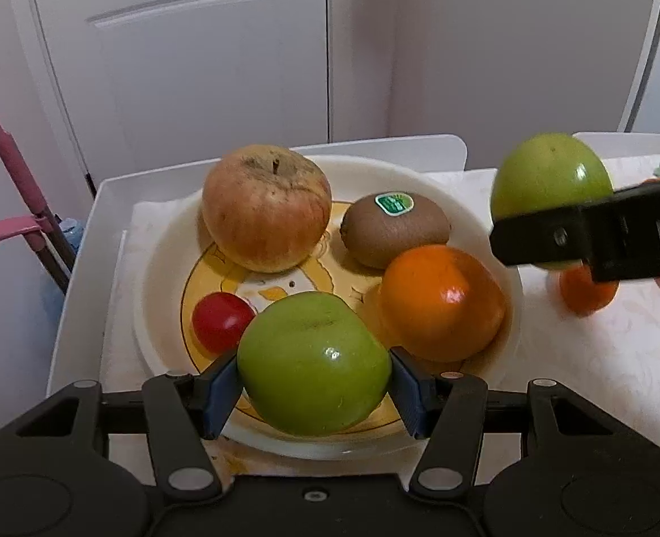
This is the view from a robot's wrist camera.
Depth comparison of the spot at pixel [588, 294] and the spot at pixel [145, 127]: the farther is the spot at pixel [145, 127].
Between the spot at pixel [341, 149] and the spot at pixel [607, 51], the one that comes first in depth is the spot at pixel [341, 149].
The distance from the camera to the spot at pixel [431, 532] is 50 millimeters.
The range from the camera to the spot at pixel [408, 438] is 148 millimeters.
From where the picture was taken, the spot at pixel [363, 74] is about 1124 millimeters away.
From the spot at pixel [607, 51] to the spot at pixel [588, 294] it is 395 millimeters.
